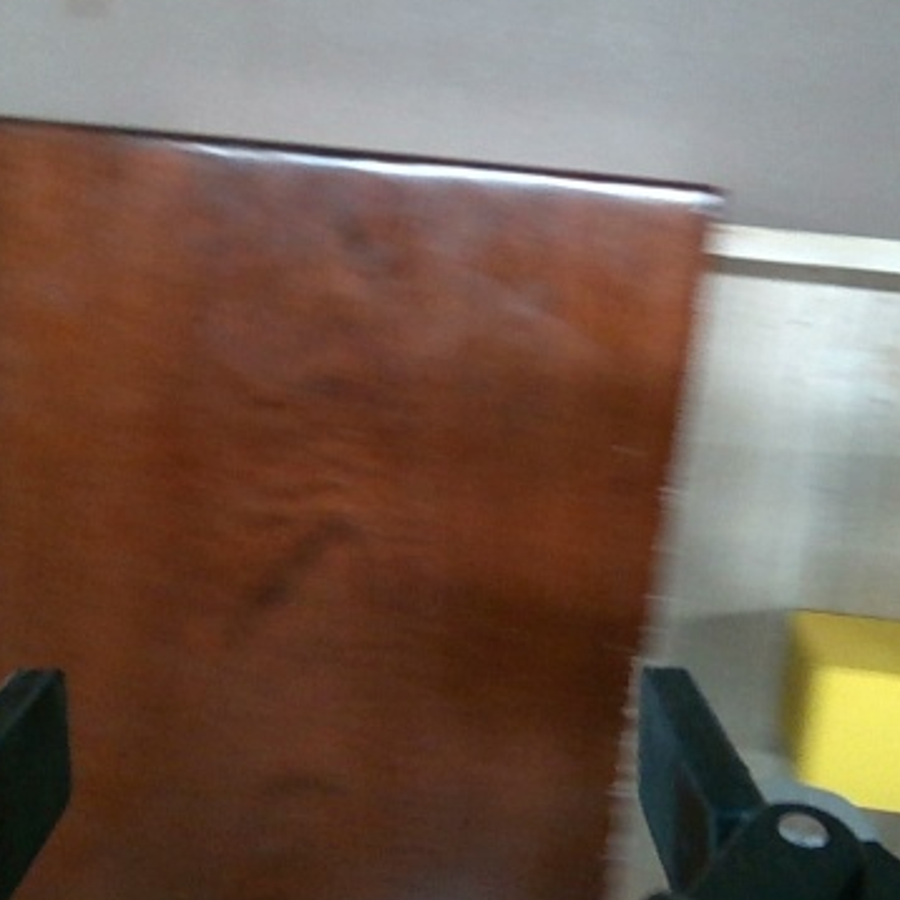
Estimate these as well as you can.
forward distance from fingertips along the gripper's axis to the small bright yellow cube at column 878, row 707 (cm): 20.0
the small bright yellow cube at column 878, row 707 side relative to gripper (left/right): right
